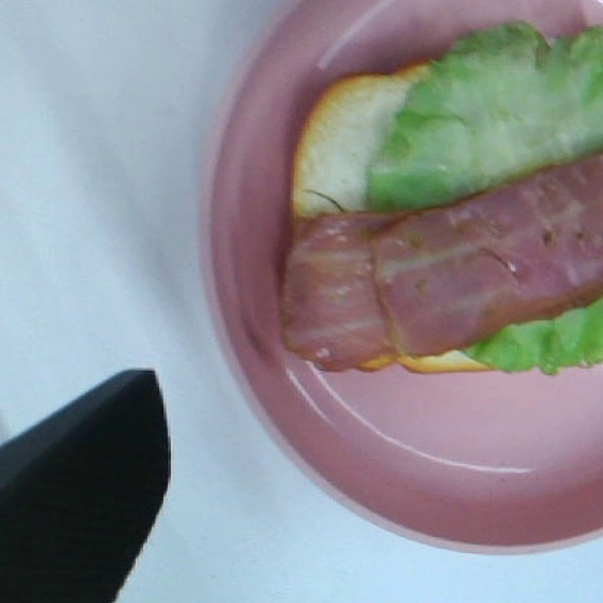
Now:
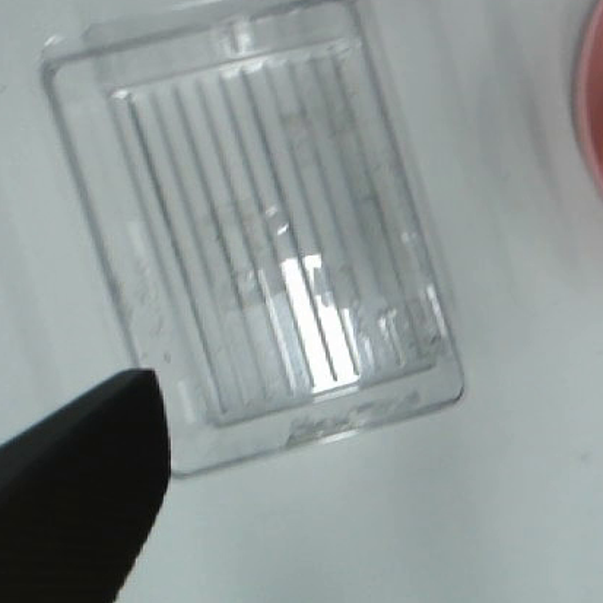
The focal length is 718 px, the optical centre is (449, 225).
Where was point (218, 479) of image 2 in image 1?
out of view
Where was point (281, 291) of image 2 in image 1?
out of view
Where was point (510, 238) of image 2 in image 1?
hidden
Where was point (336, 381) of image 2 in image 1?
out of view
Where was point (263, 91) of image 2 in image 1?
out of view
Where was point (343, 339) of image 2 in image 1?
out of view
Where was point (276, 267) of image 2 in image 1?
out of view
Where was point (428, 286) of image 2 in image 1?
hidden
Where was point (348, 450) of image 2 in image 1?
out of view
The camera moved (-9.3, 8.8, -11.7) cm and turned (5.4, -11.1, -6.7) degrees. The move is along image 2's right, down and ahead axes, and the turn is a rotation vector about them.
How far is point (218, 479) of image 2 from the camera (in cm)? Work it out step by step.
Same point in image 1: out of view, so can't triangulate
Depth ≈ 35.2 cm
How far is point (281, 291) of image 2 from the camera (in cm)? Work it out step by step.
Same point in image 1: out of view, so can't triangulate
Depth ≈ 35.3 cm
